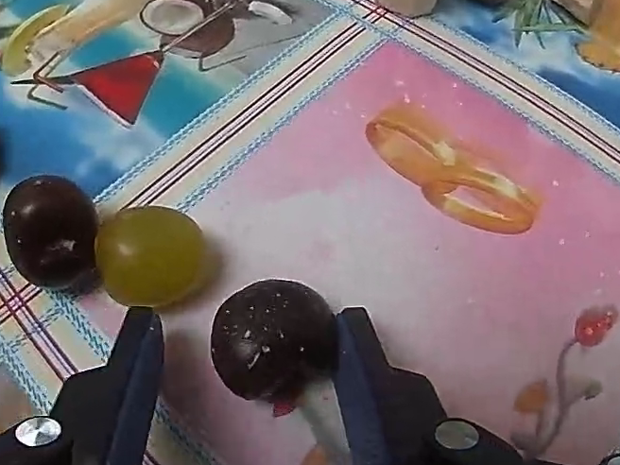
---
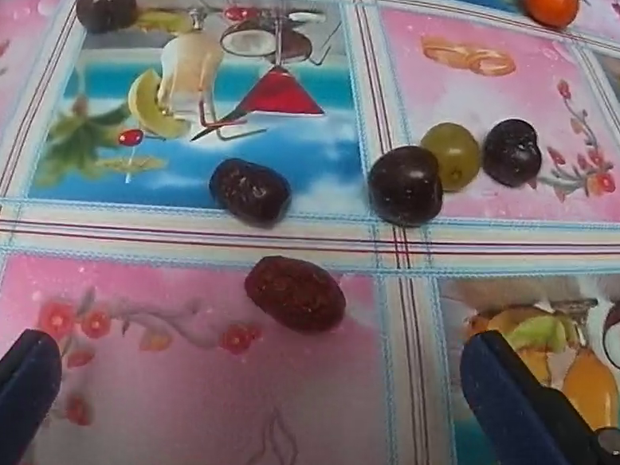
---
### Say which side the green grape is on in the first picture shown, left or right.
left

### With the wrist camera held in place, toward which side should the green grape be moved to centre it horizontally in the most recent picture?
left

